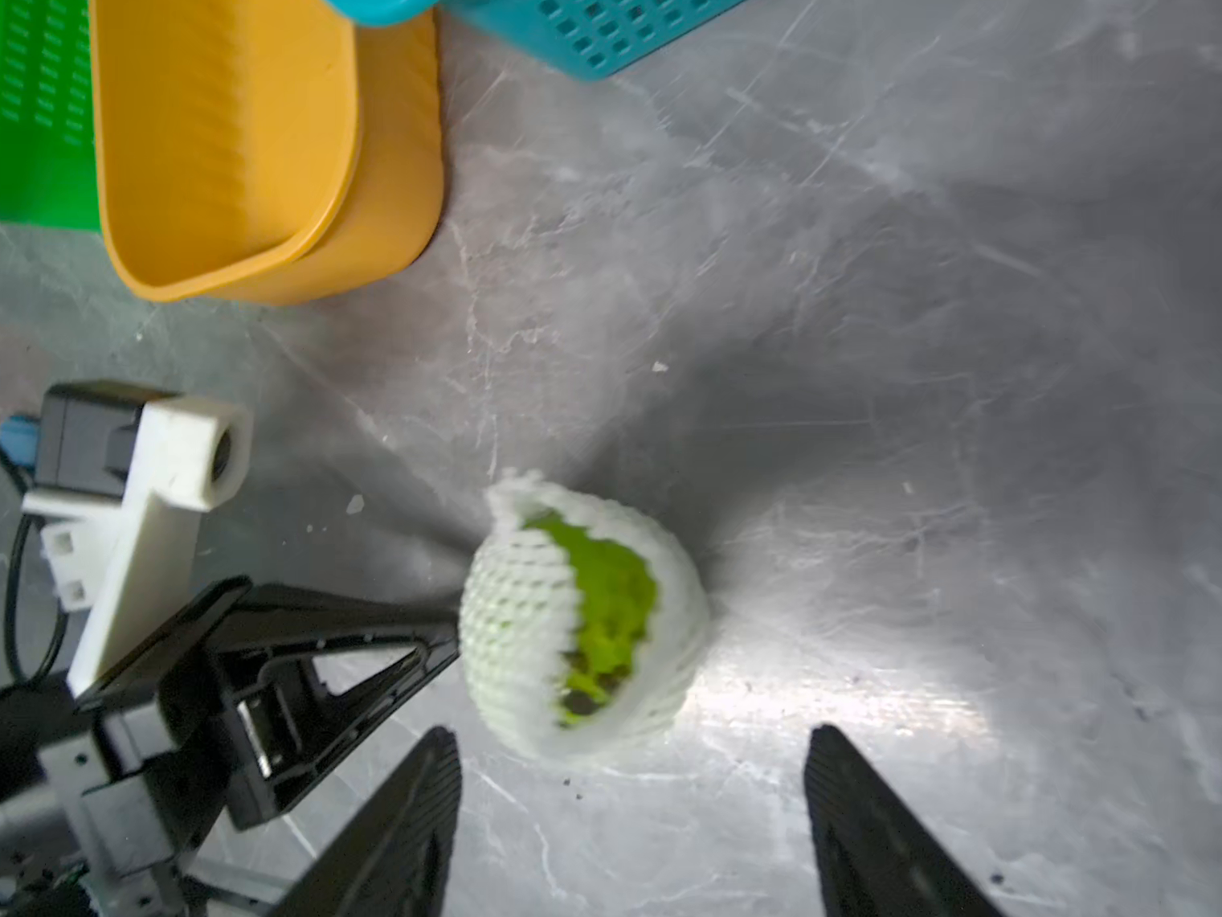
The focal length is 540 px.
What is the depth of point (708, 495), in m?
0.214
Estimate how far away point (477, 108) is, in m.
0.256
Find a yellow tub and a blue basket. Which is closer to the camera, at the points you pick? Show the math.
Yellow tub: pixel (267, 113), depth ≈ 30.6 cm
Blue basket: pixel (589, 23), depth ≈ 18.8 cm
Depths: 18.8 < 30.6
Closer to the camera: blue basket
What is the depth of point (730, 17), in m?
0.210
